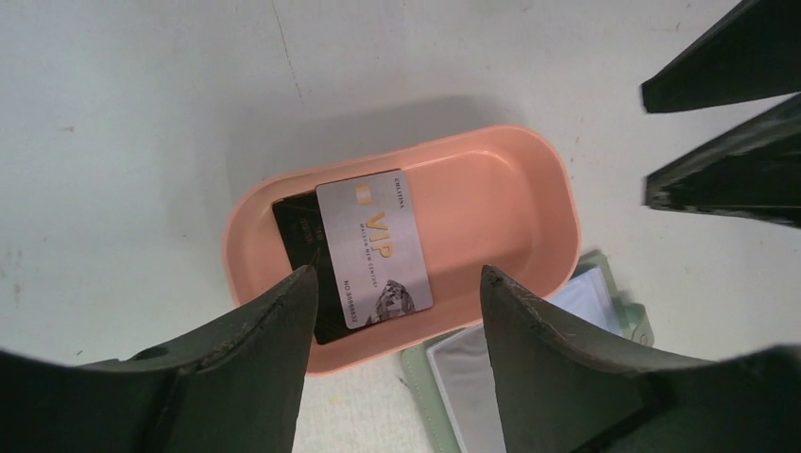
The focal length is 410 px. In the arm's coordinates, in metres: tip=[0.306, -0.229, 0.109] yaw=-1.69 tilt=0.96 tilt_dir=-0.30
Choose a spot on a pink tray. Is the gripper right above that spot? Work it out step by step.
Pink tray: pixel (487, 175)
Where the gripper would land: (362, 267)
Gap right in the image ≈ 0.082 m
Gap up in the image ≈ 0.057 m
Image right, in the arm's axes = (cos(yaw), sin(yaw)) = (cos(-1.69), sin(-1.69)) = (-0.119, -0.993)
Image up, in the arm's axes = (-sin(yaw), cos(yaw)) = (0.993, -0.119)
Move = gap right × image right + gap up × image up = 0.082 × (-0.119, -0.993) + 0.057 × (0.993, -0.119) = (0.047, -0.088) m
New position = tip + move = (0.306, -0.229) + (0.047, -0.088) = (0.353, -0.317) m
Length of the move = √(0.047² + (-0.088)²) = 0.100 m
Lined up (within 0.02 m)? 0.100 ≥ 0.02, so no
